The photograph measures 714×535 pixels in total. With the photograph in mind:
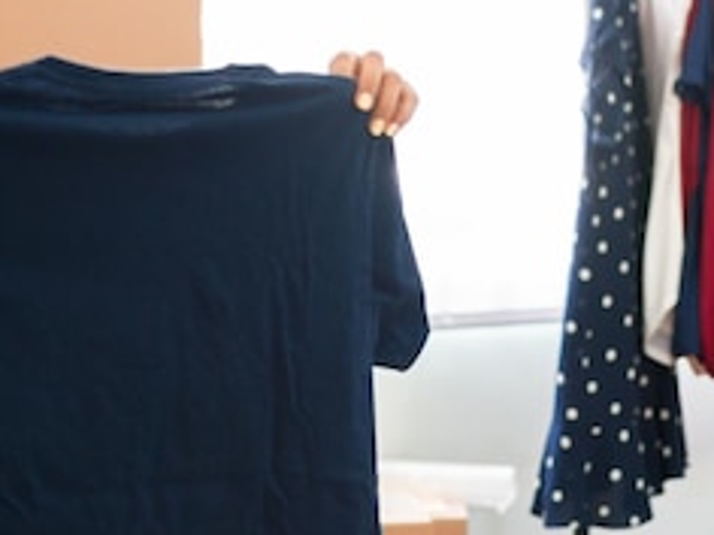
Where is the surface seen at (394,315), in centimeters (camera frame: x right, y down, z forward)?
(3, 4, 150)

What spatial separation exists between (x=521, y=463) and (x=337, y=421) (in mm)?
2417

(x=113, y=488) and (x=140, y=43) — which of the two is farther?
(x=140, y=43)

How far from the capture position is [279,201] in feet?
4.57

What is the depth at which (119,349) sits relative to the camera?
1323 mm

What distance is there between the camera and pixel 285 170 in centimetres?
140

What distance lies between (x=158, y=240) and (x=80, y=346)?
10 cm

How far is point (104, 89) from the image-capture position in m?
1.32

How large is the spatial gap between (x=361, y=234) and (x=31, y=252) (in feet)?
0.93

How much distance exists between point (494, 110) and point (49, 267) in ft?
7.86

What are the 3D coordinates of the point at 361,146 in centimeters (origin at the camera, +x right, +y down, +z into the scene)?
(0, -10, 144)

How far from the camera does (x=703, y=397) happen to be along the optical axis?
4003 millimetres

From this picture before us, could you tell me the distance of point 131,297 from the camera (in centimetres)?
133

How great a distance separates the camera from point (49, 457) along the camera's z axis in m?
1.30

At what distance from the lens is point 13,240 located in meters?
1.29

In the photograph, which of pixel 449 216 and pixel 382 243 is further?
pixel 449 216

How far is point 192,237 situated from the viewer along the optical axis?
53.3 inches

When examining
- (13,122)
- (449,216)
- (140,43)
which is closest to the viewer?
(13,122)

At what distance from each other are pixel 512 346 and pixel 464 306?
18 cm

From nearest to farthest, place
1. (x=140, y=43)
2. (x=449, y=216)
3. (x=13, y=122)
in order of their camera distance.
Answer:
(x=13, y=122) → (x=140, y=43) → (x=449, y=216)

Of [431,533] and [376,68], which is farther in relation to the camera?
[431,533]

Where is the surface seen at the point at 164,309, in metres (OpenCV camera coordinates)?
(-0.15, 0.03, 1.34)

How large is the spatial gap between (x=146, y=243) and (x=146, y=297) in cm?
4
